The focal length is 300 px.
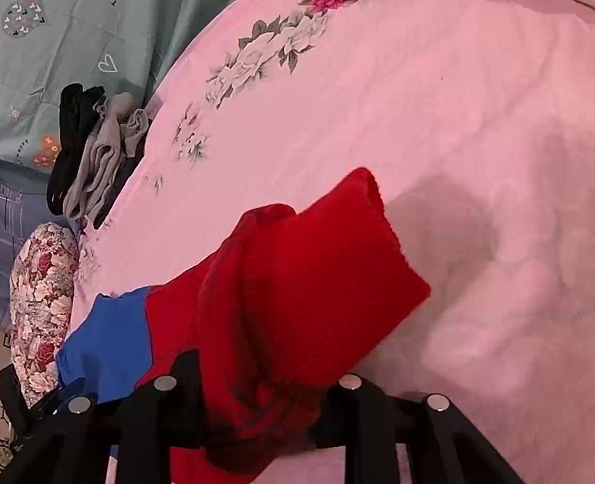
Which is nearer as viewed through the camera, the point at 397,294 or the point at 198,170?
the point at 397,294

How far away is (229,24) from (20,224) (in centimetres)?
99.4

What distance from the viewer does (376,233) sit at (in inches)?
2.66

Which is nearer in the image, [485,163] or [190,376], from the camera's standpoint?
[190,376]

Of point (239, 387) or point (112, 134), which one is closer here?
point (239, 387)

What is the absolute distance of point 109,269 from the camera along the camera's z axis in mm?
440

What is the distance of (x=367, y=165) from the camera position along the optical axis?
0.15m

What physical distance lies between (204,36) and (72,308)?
29.77 inches

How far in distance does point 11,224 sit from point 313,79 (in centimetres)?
112.8

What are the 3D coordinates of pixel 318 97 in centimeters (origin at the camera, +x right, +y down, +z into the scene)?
(1.9, -10.8, 20.3)

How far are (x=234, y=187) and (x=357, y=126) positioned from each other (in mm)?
111

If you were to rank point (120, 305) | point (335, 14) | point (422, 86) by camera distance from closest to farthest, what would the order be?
1. point (422, 86)
2. point (335, 14)
3. point (120, 305)

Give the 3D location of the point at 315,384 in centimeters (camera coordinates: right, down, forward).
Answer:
(0.6, 3.7, 7.1)

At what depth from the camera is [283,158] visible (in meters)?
0.20

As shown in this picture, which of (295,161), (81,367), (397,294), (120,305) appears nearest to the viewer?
(397,294)

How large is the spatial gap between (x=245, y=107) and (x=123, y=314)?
0.831ft

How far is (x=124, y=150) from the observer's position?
1.509ft

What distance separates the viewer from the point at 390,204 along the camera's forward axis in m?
0.13

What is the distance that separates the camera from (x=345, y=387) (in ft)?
0.25

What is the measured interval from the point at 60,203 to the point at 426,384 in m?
0.69

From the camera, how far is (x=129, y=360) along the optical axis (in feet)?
0.75

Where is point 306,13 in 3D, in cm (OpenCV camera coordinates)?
(2.1, -27.7, 28.1)

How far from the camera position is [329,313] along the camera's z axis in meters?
0.07
